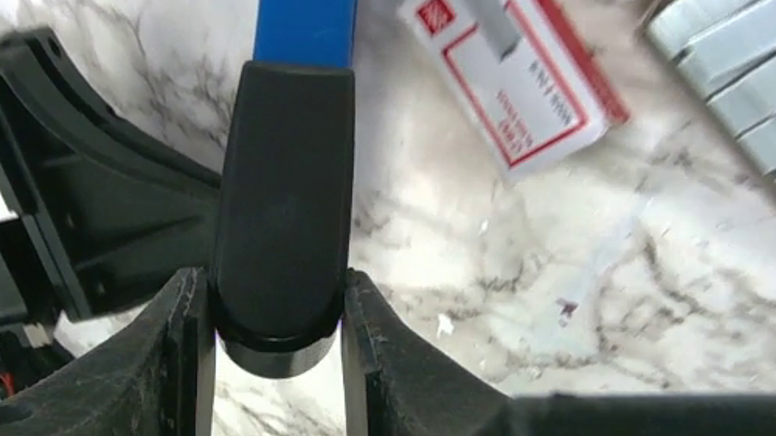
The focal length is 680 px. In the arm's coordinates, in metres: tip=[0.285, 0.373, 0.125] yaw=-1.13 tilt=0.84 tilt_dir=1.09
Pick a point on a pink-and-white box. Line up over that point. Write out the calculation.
Pink-and-white box: at (511, 75)
Spot straight below the gripper: (462, 186)
Offset right in the picture ≈ 0.021 m
Offset up in the picture ≈ 0.040 m
Picture right, in the arm's axes = (cos(yaw), sin(yaw)) = (cos(-1.13), sin(-1.13)) = (0.427, -0.904)
Picture up, in the arm's axes = (-sin(yaw), cos(yaw)) = (0.904, 0.427)
Move = offset right * picture right + offset up * picture up = 0.021 * (0.427, -0.904) + 0.040 * (0.904, 0.427) = (0.045, -0.002) m
New position = tip + move = (0.285, 0.373) + (0.045, -0.002) = (0.330, 0.371) m
Length of the move = sqrt(0.045^2 + (-0.002)^2) = 0.045 m
Already lined up (within 0.02 m)? 0.045 >= 0.02, so no
